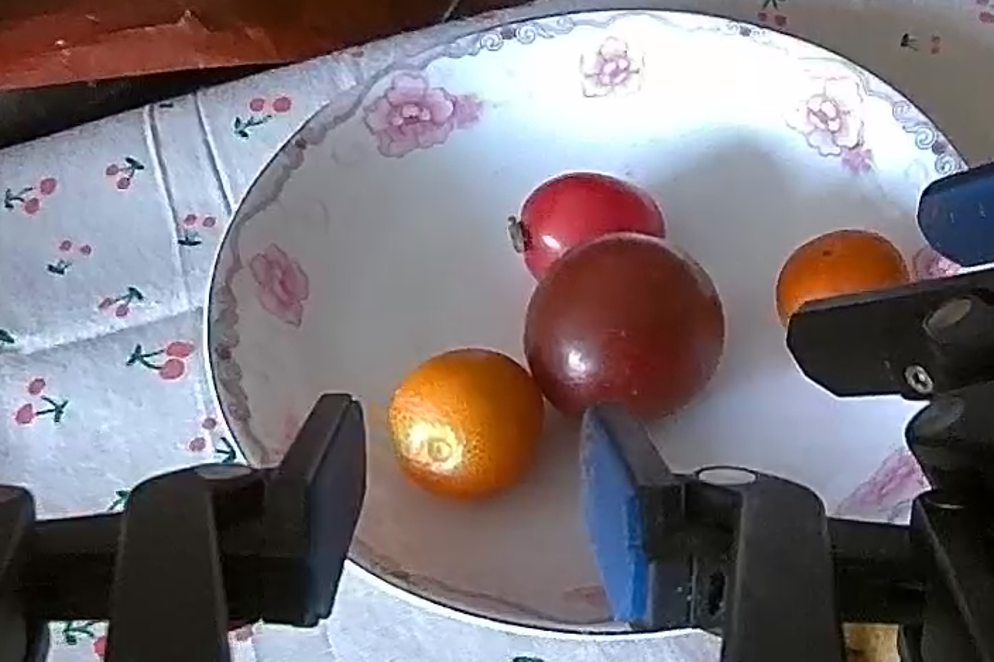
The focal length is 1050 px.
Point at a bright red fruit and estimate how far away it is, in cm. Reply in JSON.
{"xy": [588, 216], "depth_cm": 24.1}
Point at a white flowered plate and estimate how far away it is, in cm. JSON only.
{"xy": [324, 160], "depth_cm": 27.3}
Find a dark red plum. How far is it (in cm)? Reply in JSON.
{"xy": [621, 323], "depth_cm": 20.6}
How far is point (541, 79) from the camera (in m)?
0.295
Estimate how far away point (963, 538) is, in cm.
8.4
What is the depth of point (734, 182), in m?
0.272
